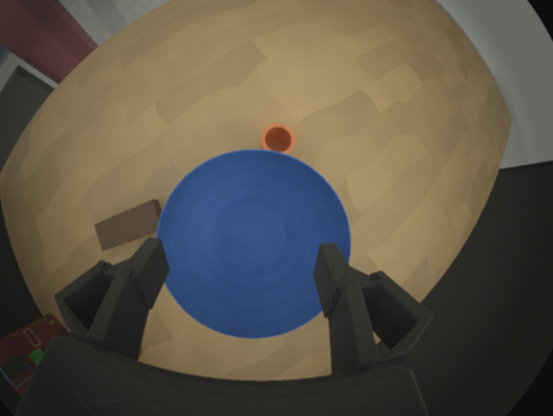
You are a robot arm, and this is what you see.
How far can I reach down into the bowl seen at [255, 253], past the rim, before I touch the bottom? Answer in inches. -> 3
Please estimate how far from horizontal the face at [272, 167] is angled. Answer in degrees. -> 68
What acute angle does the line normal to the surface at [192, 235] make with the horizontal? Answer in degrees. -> 35
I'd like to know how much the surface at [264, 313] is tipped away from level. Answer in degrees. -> 66
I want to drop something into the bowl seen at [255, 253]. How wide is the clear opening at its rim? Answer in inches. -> 6
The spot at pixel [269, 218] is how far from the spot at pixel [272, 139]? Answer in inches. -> 4
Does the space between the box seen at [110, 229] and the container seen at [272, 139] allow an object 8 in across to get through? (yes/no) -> no
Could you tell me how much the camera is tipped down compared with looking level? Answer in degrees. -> 82
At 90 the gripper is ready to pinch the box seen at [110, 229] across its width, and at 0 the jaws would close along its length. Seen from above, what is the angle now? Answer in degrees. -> 21
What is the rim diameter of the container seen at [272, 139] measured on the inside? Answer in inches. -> 1
